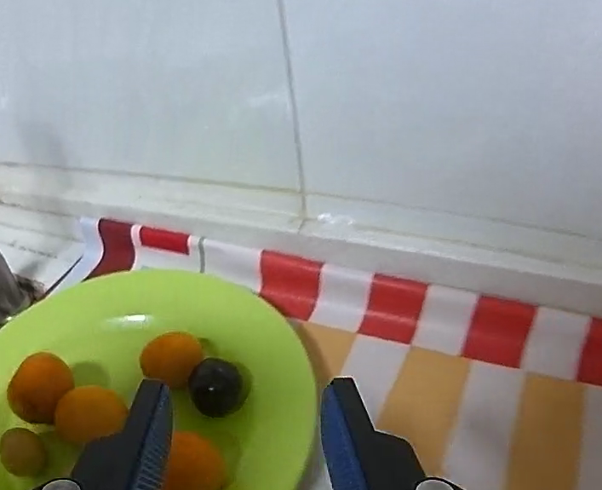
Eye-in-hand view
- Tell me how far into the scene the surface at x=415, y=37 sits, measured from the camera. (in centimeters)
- ~23.9 cm.
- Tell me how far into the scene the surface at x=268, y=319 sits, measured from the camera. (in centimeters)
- ~29.7 cm.
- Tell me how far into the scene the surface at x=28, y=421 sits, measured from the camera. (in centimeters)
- ~24.5 cm.
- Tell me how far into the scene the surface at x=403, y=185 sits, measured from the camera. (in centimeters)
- ~29.5 cm.
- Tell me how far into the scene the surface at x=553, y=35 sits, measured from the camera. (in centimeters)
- ~21.2 cm.
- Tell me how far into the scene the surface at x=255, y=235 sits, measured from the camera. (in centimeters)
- ~33.8 cm.
